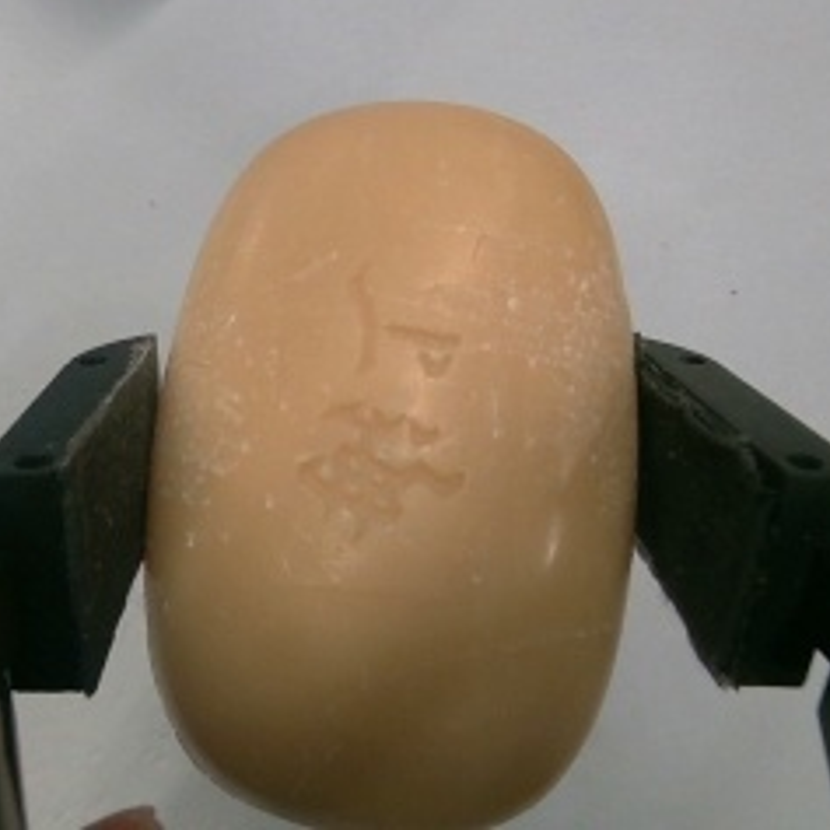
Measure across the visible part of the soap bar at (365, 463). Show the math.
Real size ≈ 5.7 cm
Edge pixels: (155, 455), (631, 474)
Size in the image = sqrt((631 - 155)^2 + (474 - 455)^2) = 476 px
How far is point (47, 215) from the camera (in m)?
0.193
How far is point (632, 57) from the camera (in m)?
0.199
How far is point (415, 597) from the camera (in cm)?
7.7
